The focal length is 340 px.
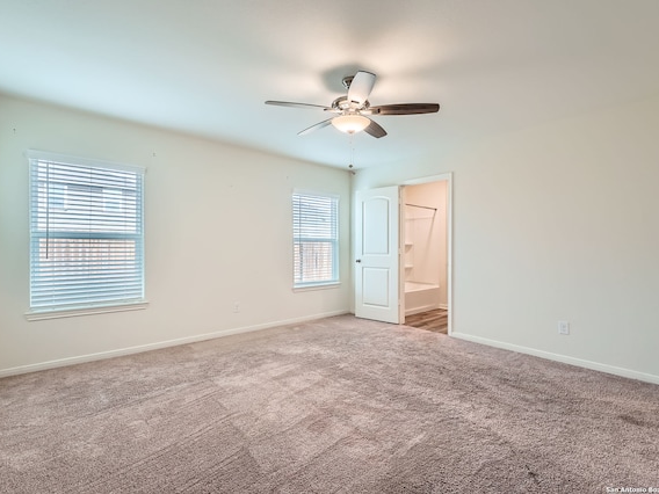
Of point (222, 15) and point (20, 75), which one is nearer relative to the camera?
point (222, 15)

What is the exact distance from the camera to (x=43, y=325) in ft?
10.6

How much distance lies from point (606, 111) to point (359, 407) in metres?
3.37

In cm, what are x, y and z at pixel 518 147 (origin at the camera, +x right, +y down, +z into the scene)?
(206, -108, 362)

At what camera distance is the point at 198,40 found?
2.15 metres

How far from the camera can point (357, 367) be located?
3.20 metres

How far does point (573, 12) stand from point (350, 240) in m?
4.25

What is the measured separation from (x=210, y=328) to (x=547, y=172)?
165 inches

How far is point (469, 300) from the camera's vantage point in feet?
13.4

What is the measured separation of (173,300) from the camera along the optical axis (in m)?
3.96

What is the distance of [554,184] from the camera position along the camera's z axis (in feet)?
11.0

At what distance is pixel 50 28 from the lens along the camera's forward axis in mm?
2075

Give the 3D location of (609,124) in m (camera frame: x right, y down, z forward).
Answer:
(2.56, -1.11, 2.99)

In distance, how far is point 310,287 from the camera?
17.1ft

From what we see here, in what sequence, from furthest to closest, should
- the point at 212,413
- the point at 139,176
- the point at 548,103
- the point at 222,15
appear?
the point at 139,176 > the point at 548,103 > the point at 212,413 > the point at 222,15

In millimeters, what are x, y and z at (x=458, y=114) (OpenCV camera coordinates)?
(1252, -1280, 3222)

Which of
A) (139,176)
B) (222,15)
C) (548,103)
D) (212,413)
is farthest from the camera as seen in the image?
(139,176)

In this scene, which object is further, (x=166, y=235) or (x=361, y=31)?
(x=166, y=235)

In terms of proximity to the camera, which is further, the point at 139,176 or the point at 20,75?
the point at 139,176

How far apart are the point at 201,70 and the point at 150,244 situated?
2.07 meters

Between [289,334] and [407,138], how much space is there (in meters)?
2.83

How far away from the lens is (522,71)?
2410 millimetres

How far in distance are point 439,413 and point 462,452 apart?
442mm
